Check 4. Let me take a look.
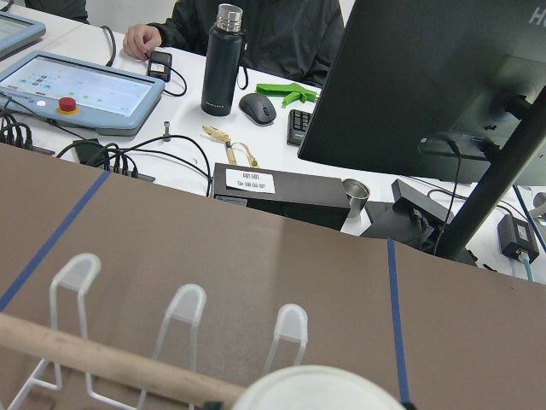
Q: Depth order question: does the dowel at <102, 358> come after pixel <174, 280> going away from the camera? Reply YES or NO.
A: NO.
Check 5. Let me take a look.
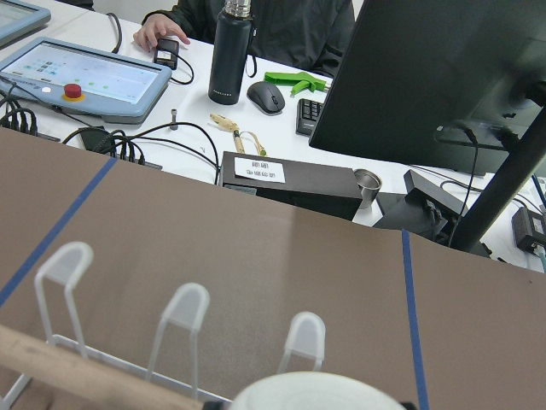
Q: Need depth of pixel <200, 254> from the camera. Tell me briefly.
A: Roughly 0.436 metres.
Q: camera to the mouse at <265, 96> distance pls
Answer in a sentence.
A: It's 0.898 metres away.
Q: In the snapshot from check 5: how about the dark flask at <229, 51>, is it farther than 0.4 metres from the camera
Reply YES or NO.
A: YES.
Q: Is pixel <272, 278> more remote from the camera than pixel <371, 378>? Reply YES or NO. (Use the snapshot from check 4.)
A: YES.
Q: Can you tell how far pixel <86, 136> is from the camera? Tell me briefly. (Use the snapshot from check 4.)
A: Estimated at 0.734 metres.
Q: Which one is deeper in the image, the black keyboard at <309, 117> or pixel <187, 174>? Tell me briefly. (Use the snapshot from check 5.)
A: The black keyboard at <309, 117>, I'd say.
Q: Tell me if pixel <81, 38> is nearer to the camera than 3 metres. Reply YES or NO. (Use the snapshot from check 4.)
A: YES.
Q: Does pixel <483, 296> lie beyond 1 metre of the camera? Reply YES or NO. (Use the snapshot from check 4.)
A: NO.
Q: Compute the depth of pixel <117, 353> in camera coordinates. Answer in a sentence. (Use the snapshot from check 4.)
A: Pixel <117, 353> sits about 0.189 metres away.
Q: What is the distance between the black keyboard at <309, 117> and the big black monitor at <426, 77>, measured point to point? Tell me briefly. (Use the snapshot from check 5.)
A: Around 0.398 metres.
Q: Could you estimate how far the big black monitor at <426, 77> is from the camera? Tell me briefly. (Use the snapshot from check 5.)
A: 0.507 metres or so.
